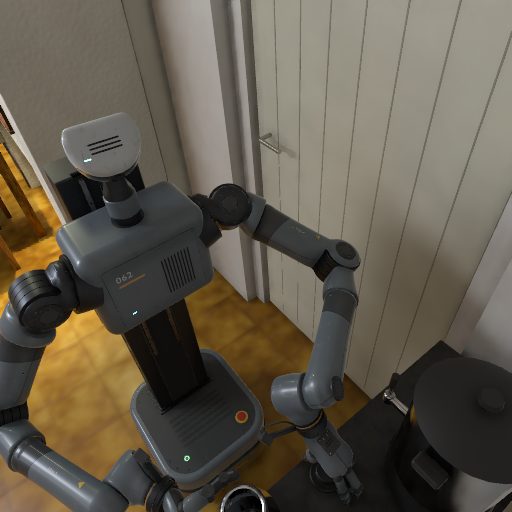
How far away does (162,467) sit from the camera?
146.1 cm

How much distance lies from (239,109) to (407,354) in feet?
3.43

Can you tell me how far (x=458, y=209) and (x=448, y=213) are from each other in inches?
1.24

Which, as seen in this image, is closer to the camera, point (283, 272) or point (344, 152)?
point (344, 152)

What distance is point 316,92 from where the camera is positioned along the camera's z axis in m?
1.19

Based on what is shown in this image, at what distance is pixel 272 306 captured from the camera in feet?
7.31

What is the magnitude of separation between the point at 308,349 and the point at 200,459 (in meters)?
0.77

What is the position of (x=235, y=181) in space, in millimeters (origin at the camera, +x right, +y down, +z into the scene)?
(-84, -304, 1713)

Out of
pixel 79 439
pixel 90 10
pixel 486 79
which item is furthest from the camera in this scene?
pixel 79 439

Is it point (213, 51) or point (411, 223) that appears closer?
point (411, 223)

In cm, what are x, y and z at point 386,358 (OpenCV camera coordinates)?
(48.6, 38.2, 156.5)

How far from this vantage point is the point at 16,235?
9.109 ft

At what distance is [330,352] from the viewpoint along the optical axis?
2.585 ft

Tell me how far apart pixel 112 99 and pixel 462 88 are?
1298mm

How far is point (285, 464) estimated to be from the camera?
1672 mm

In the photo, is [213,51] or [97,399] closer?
[213,51]

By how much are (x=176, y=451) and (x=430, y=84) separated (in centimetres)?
138.1

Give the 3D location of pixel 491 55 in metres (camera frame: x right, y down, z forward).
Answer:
(0.433, -0.368, 0.771)

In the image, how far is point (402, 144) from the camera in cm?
103.3

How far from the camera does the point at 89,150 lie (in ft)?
2.26

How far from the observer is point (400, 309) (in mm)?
1354

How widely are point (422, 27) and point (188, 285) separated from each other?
0.74 m

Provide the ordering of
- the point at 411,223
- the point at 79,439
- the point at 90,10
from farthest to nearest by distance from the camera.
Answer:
the point at 79,439
the point at 90,10
the point at 411,223
